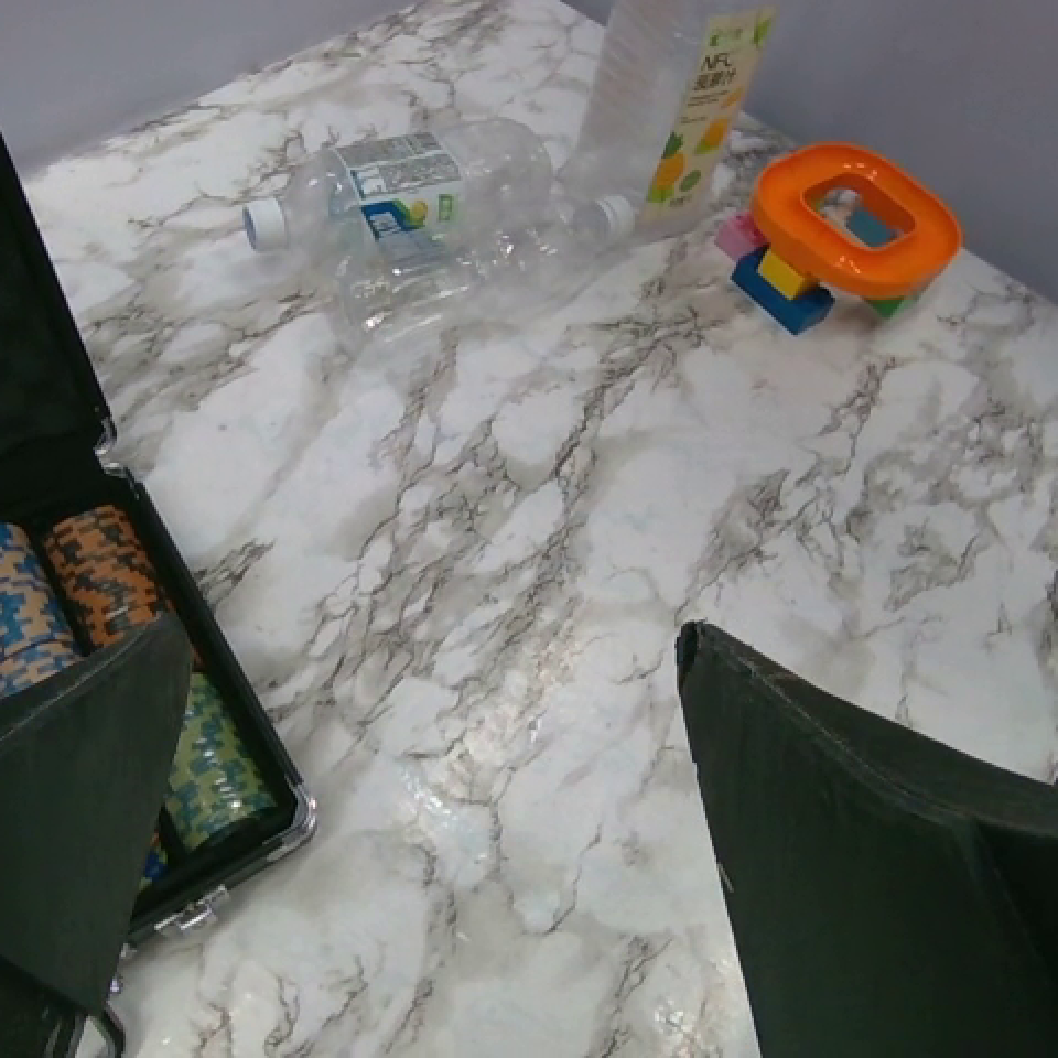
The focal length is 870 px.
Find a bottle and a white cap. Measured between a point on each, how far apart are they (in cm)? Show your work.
Bottle: at (675, 71), depth ≈ 49.9 cm
White cap: at (265, 221), depth ≈ 51.2 cm
Offset in the image plane ≈ 25.5 cm
Depth offset = 51.2 - 49.9 = 1.3 cm
Total distance = √(offset in the image plane² + depth offset²) = √(25.5² + 1.3²) = 25.5 cm
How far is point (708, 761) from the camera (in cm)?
13.3
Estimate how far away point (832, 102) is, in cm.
71.4
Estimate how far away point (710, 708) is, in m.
0.13
